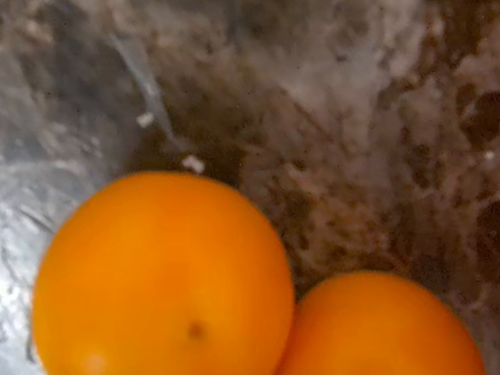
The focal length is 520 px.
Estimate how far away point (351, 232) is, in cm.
8.7
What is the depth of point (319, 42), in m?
0.076
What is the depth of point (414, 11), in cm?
7.6
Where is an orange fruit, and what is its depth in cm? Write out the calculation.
Location: (166, 279)
Edge pixels: (40, 268), (282, 348)
Apparent span = √((282 − 40)² + (348 − 268)²) = 255 px
Real span ≈ 3.0 cm
Distance = focal length × real span / apparent span = 520 × 3.0 / 255 = 6.1 cm
